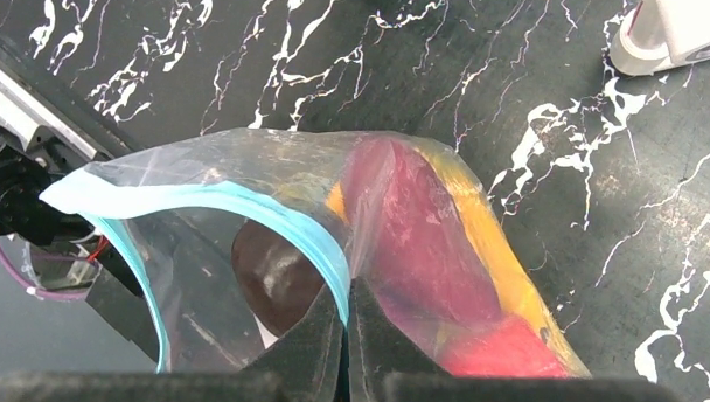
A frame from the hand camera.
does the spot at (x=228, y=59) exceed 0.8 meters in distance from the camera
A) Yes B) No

B) No

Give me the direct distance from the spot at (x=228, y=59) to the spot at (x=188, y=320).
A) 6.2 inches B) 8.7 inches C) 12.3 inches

C) 12.3 inches

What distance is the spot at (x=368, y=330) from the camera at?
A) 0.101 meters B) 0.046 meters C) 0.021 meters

A) 0.101 meters

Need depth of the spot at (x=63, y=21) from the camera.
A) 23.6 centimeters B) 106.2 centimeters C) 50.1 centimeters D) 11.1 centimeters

C) 50.1 centimeters

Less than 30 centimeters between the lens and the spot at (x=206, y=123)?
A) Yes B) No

B) No

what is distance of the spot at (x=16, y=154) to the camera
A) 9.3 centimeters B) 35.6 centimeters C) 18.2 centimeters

B) 35.6 centimeters

